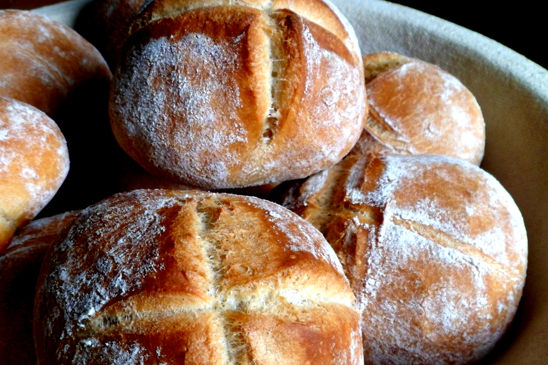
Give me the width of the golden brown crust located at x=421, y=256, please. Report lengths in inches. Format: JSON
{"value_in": 3.2}
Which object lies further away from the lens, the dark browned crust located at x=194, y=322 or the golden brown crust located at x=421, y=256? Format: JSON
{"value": "golden brown crust"}
